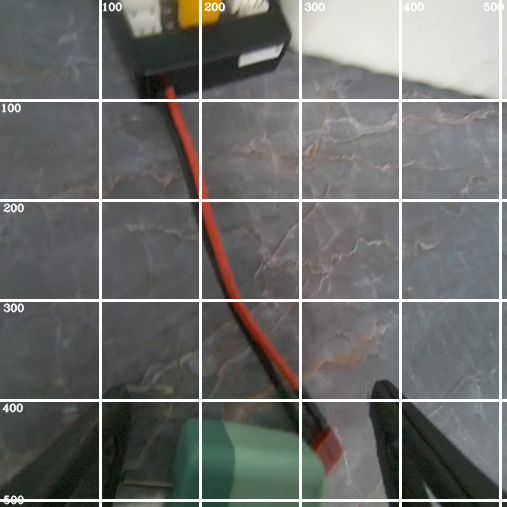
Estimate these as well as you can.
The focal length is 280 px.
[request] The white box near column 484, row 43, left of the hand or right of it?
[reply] right
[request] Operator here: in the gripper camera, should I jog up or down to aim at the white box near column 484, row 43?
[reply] up
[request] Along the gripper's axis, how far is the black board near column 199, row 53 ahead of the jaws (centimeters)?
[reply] 6.5
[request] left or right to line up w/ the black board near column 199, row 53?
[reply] left
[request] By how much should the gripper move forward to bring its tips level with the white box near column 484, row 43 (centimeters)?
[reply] 8.6
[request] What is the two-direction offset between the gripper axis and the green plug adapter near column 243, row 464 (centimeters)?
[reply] 0.1 left and 0.3 down
